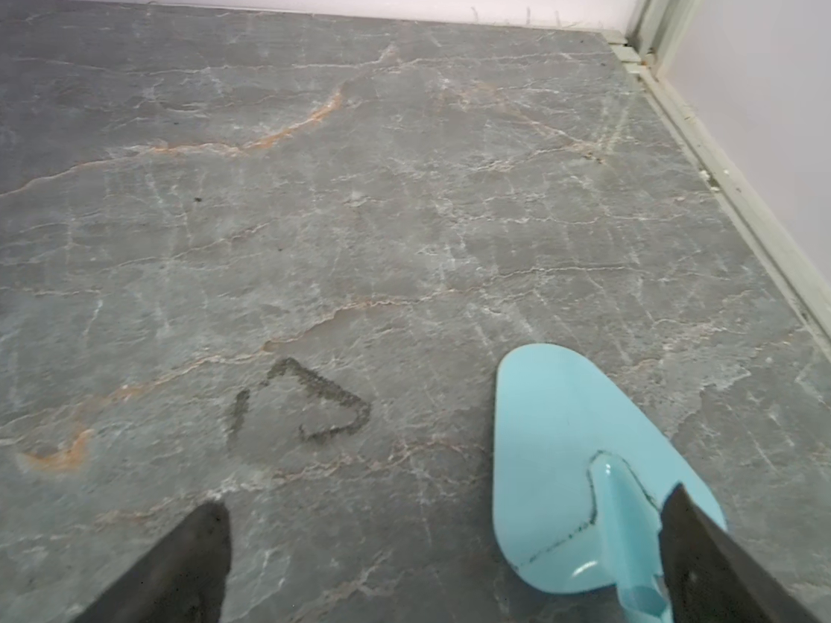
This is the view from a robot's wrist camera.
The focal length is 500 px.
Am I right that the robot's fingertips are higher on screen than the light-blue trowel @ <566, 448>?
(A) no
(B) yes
A

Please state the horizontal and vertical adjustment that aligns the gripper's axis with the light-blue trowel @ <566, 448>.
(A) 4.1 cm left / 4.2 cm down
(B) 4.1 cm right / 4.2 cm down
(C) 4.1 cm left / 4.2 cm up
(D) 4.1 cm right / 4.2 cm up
B

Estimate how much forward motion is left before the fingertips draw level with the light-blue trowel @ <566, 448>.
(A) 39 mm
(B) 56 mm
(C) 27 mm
B

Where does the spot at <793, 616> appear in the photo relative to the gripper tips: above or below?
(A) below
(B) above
A

